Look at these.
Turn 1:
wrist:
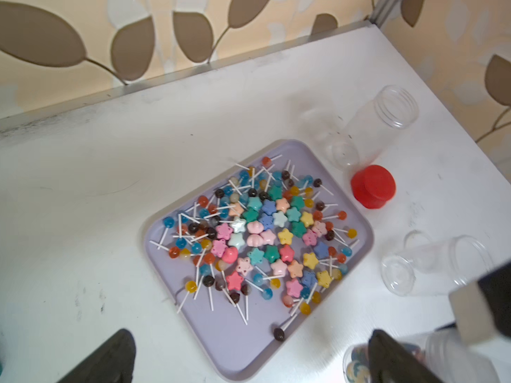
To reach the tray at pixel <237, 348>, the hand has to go left.
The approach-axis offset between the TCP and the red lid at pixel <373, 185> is 31.2 centimetres.
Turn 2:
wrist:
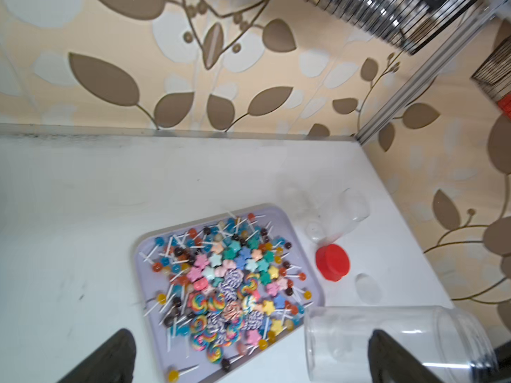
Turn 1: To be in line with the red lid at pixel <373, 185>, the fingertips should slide 20.8 centimetres to the right.
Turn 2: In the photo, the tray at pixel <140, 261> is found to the left of the gripper.
